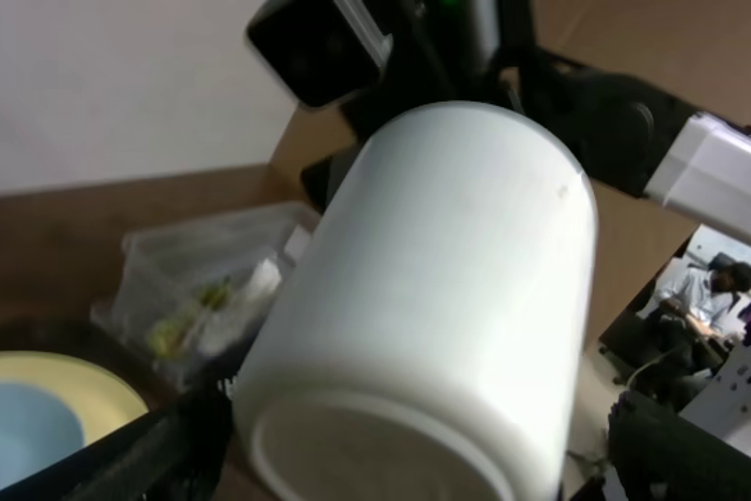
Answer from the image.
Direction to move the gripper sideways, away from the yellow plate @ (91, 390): right.
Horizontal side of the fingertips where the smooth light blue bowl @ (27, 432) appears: left
